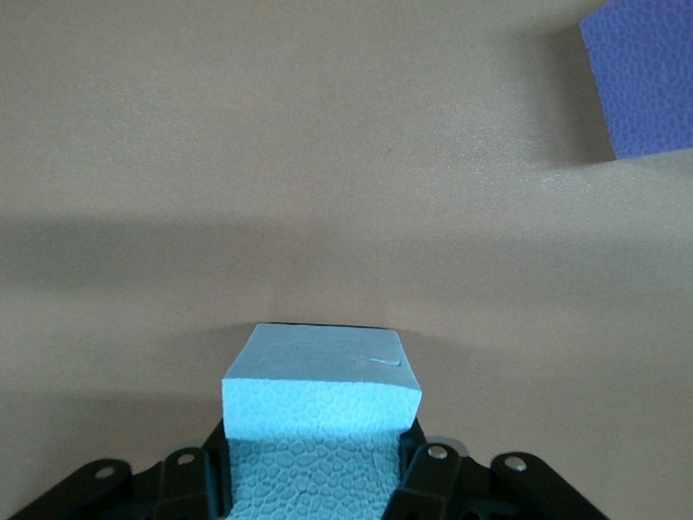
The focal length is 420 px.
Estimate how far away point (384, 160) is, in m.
0.176
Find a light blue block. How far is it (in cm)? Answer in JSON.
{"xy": [321, 400], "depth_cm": 12.6}
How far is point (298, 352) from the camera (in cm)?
14.8
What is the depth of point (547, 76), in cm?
17.4
